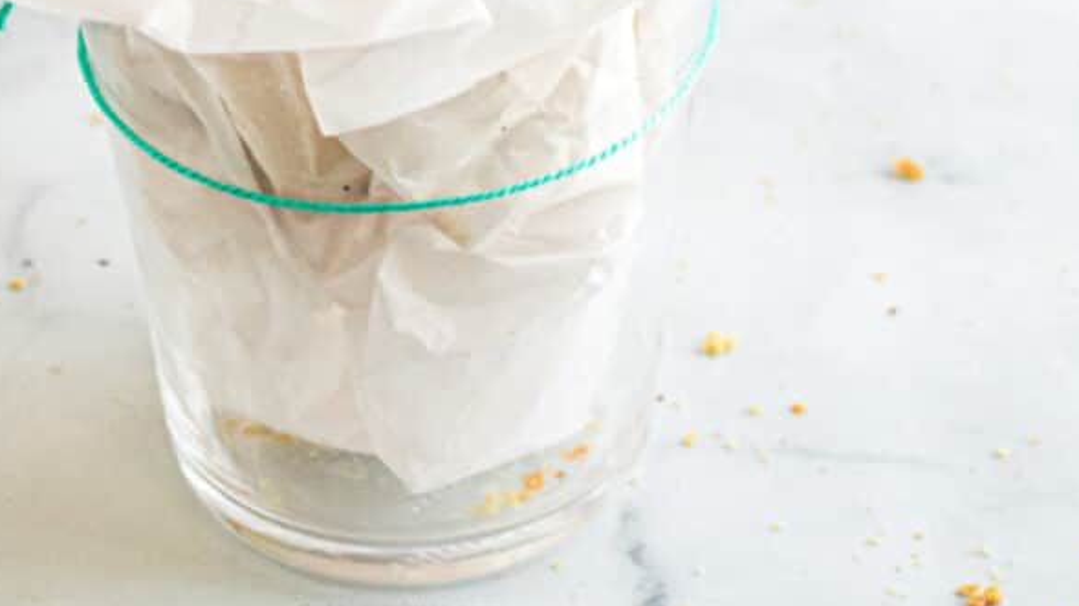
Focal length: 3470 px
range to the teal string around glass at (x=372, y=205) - 0.455 m
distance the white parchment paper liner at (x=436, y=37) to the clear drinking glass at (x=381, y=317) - 0.051 m
